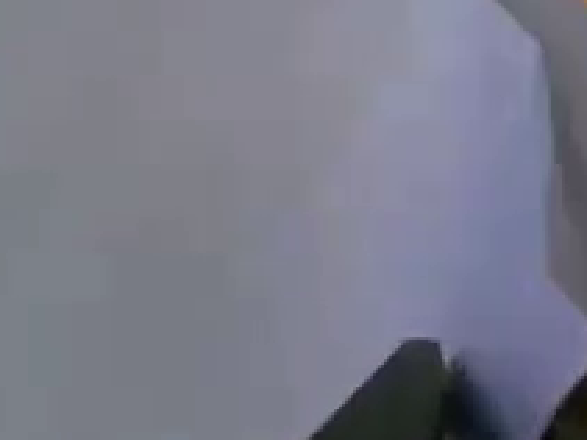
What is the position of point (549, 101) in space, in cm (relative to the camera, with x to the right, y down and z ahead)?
(3.7, -1.7, 12.5)

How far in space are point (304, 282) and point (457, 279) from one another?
0.072 feet

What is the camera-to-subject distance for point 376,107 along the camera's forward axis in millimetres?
128

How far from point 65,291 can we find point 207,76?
37mm

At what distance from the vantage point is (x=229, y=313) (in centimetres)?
13.2

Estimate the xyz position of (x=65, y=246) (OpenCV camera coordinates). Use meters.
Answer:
(-0.032, 0.004, 0.134)

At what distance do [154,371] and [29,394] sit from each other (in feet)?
0.06

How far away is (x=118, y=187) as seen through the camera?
0.437 ft

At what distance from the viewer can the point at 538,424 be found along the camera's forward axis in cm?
8.4

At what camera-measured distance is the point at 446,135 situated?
4.99 inches

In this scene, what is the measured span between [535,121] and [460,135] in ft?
0.04

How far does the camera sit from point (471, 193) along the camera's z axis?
0.13 metres

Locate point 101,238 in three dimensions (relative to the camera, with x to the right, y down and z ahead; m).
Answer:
(-0.027, 0.003, 0.133)

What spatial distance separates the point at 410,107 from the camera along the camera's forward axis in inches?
5.01

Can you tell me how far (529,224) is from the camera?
12.5 cm

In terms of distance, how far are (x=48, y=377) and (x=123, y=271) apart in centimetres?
1.9

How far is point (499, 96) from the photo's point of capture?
4.95 inches
